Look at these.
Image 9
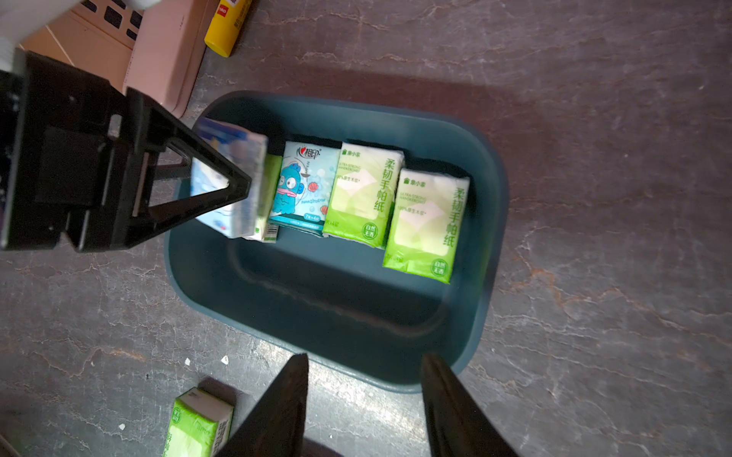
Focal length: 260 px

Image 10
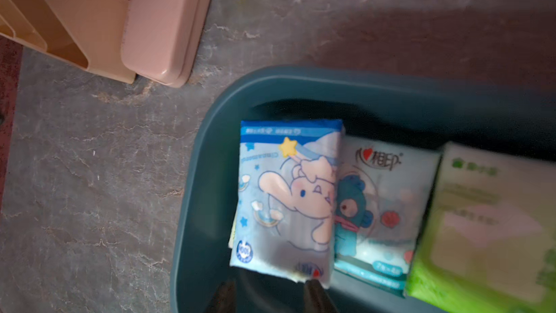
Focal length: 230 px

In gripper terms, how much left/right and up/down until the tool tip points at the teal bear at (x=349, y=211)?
4 centimeters to the right, 1 centimeter up.
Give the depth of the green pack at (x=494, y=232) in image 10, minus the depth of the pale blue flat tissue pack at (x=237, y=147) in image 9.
-11 centimeters.
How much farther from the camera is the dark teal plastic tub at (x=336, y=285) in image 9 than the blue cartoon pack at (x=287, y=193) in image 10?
13 centimeters.
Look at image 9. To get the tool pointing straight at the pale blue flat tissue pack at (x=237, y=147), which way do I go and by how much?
10 centimeters to the left, 5 centimeters up.
